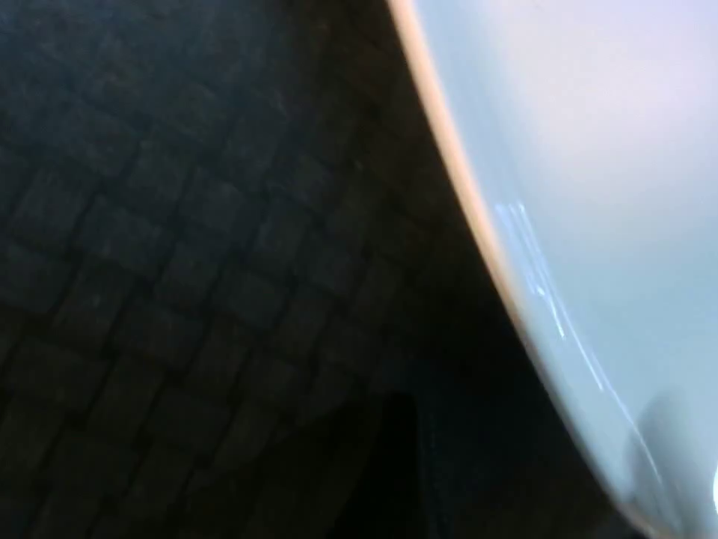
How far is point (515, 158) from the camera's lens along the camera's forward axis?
0.12m

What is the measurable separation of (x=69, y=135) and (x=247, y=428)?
2.04 inches

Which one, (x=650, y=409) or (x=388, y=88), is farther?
(x=650, y=409)

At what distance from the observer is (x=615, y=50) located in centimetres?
12.7

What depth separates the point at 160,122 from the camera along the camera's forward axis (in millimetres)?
94

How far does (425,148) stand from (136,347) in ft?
0.19

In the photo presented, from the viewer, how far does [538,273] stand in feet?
0.41

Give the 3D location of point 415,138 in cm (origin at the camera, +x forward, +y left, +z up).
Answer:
(11.5, -1.0, 2.2)

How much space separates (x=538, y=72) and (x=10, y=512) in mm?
108

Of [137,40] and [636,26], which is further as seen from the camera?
[636,26]

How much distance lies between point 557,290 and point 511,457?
3.7cm

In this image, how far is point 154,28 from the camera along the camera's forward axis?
3.60 inches

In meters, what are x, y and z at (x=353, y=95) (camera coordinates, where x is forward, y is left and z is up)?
(0.107, 0.001, 0.028)

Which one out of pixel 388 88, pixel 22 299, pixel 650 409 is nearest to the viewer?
pixel 22 299

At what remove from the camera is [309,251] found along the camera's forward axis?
0.11m

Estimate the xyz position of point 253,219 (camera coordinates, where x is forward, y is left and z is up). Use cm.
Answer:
(10.3, 1.6, 0.8)

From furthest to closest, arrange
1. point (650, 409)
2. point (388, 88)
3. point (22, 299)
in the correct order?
point (650, 409)
point (388, 88)
point (22, 299)

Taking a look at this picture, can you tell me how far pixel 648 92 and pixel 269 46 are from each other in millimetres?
75

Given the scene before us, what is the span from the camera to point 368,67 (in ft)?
0.35

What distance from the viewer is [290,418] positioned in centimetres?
11.2

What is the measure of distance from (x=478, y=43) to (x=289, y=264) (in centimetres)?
4.8

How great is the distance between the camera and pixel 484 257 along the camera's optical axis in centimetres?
12.6
